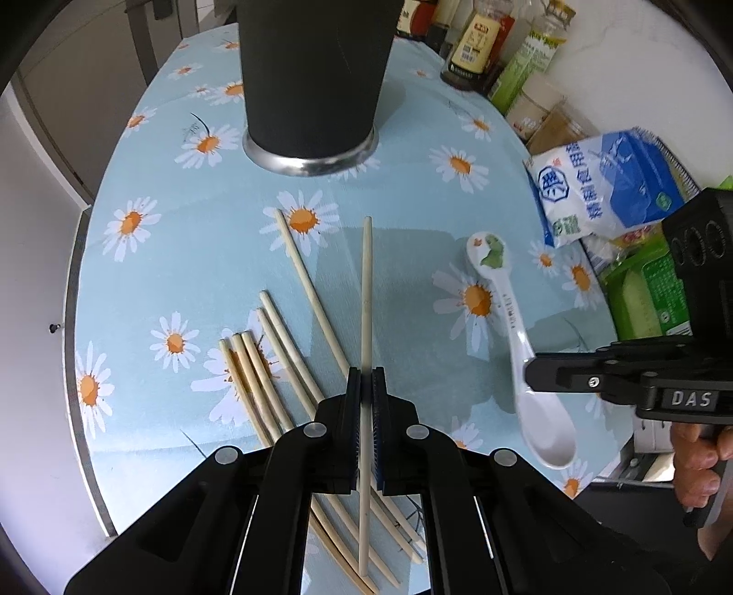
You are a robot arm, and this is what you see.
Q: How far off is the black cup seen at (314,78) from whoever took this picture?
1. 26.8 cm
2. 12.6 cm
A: 2.
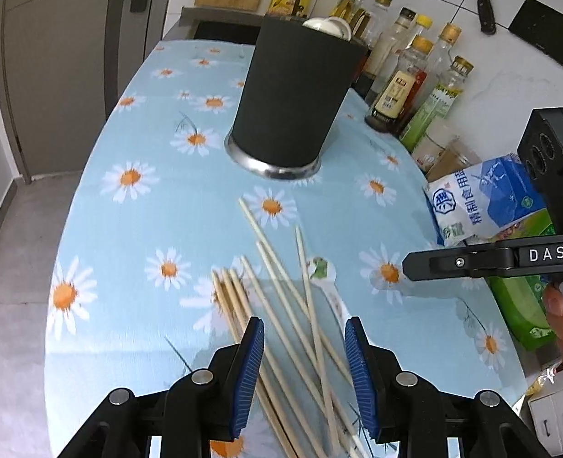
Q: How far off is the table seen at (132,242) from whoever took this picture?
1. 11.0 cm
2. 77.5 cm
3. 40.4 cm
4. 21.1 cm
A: 4.
